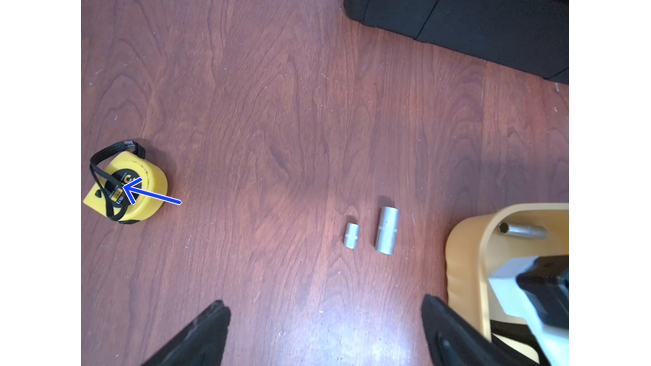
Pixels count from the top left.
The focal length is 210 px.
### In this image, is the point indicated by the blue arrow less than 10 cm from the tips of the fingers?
No.

